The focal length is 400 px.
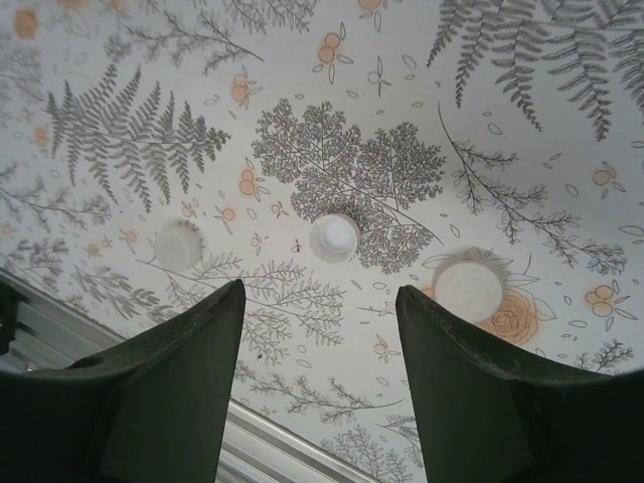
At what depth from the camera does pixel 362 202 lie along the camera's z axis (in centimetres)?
24.3

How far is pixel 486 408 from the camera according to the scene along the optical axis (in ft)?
0.218

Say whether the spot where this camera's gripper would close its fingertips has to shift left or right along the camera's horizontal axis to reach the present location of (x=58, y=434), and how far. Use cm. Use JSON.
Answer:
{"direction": "left", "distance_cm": 3.3}

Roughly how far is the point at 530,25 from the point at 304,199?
6.05 inches

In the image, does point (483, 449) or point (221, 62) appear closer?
point (483, 449)

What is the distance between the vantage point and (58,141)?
0.305m

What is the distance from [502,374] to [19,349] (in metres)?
0.453

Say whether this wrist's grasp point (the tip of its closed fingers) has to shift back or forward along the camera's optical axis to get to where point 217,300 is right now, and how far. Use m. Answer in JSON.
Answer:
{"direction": "back", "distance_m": 0.030}

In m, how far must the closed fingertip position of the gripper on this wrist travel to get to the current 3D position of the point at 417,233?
0.108

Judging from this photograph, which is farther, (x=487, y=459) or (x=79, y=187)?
(x=79, y=187)

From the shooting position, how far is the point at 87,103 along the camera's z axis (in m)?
0.289

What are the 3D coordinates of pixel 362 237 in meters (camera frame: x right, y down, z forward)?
(0.024, -0.001, 0.248)

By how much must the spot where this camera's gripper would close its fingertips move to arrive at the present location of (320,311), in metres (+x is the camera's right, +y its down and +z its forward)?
(-0.001, 0.029, 0.119)

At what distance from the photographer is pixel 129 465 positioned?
0.067m

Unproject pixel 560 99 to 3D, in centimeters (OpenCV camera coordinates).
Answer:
(12.1, -7.2, 20.1)

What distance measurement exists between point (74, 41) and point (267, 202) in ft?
0.606

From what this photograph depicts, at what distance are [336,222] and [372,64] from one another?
0.093 m

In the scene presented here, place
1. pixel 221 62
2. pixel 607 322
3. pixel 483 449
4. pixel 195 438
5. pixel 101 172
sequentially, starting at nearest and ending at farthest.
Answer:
pixel 483 449
pixel 195 438
pixel 607 322
pixel 221 62
pixel 101 172

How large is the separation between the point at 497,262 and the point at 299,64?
0.541 ft

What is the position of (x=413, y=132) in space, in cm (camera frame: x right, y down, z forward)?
(5.1, -6.1, 22.6)

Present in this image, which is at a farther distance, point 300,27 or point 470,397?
point 300,27

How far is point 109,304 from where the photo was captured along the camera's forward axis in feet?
1.069

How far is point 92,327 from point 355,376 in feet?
0.763

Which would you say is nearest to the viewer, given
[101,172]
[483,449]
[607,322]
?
[483,449]

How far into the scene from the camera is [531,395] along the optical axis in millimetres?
52

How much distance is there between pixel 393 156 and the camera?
0.761 feet

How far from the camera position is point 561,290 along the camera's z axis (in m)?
0.220
